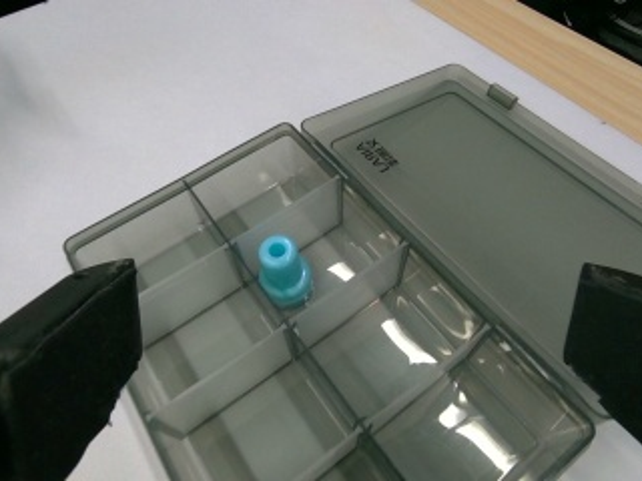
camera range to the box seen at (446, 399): 19.6 centimeters.
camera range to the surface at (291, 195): 26.2 centimeters.
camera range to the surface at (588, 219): 24.0 centimeters.
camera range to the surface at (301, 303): 21.8 centimeters.
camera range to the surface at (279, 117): 29.9 centimeters.
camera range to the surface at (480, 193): 25.4 centimeters.
